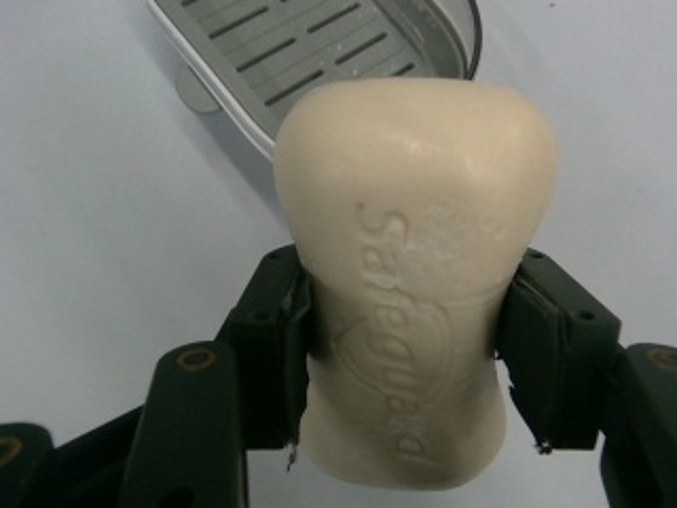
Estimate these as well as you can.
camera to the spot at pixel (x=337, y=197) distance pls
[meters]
0.076 meters
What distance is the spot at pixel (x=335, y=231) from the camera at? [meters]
0.079 meters
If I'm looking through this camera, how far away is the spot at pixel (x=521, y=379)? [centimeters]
8.2 centimeters
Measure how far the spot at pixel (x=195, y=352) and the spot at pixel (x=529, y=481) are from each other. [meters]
0.166 meters
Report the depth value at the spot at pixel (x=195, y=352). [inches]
2.9 inches
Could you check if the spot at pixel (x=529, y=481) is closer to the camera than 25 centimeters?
Yes
